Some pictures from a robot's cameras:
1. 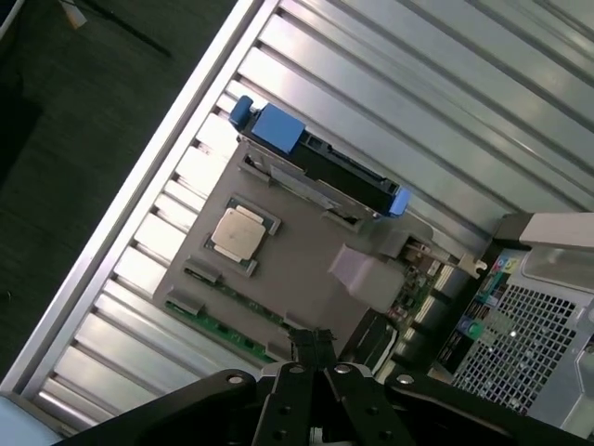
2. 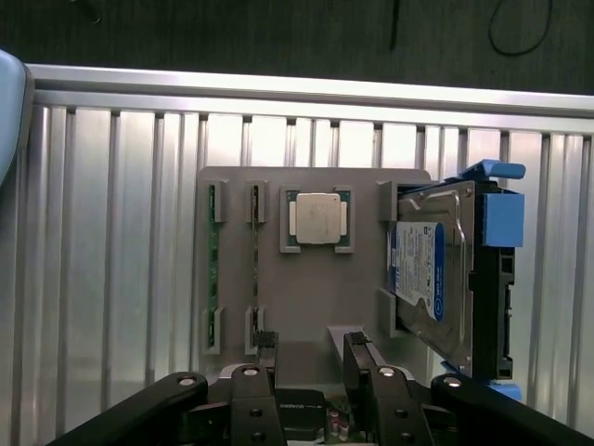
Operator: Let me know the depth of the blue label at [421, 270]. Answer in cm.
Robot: 24.5 centimetres
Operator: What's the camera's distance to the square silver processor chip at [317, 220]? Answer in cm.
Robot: 31.3 centimetres
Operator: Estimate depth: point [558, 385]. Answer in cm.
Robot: 34.5 centimetres
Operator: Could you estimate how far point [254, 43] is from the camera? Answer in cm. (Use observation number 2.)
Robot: 116.8 centimetres
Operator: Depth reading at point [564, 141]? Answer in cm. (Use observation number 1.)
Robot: 38.4 centimetres
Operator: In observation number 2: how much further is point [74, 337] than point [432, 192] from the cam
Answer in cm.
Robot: 9.9 centimetres
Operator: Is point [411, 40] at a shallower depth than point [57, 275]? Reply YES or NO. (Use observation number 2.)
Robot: NO
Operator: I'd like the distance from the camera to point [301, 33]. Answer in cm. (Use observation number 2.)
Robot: 117.5 centimetres
